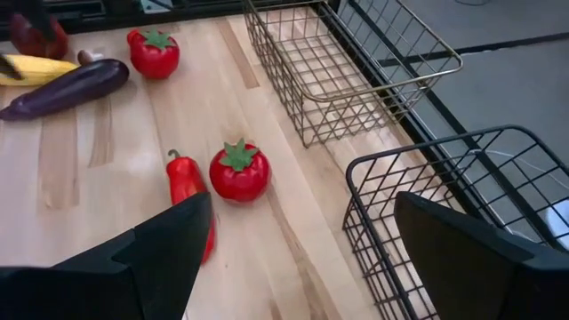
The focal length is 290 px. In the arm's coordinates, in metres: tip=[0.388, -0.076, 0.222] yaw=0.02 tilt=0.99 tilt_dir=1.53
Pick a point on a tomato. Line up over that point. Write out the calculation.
Tomato: at (240, 168)
Spot straight below the gripper: (273, 307)
Offset right in the picture ≈ -0.042 m
Offset up in the picture ≈ 0.122 m
Picture right, in the arm's axes = (cos(yaw), sin(yaw)) = (cos(0.02), sin(0.02)) = (1.000, 0.020)
Picture up, in the arm's axes = (-sin(yaw), cos(yaw)) = (-0.020, 1.000)
Move = offset right * picture right + offset up * picture up = -0.042 * (1.000, 0.020) + 0.122 * (-0.020, 1.000) = (-0.044, 0.121) m
Goal = tip + move = (0.388, -0.076) + (-0.044, 0.121) = (0.344, 0.045) m
Length of the move = sqrt((-0.044)^2 + 0.121^2) = 0.129 m
Already lined up (within 0.02 m)? 0.129 >= 0.02, so no
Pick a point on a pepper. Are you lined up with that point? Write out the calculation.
Pepper: at (182, 169)
Spot straight below the gripper: (273, 307)
Offset right in the picture ≈ -0.108 m
Offset up in the picture ≈ 0.134 m
Picture right, in the arm's axes = (cos(yaw), sin(yaw)) = (cos(0.02), sin(0.02)) = (1.000, 0.020)
Picture up, in the arm's axes = (-sin(yaw), cos(yaw)) = (-0.020, 1.000)
Move = offset right * picture right + offset up * picture up = -0.108 * (1.000, 0.020) + 0.134 * (-0.020, 1.000) = (-0.111, 0.132) m
Goal = tip + move = (0.388, -0.076) + (-0.111, 0.132) = (0.277, 0.056) m
Length of the move = sqrt((-0.111)^2 + 0.132^2) = 0.172 m
Lined up (within 0.02 m)? 0.172 >= 0.02, so no
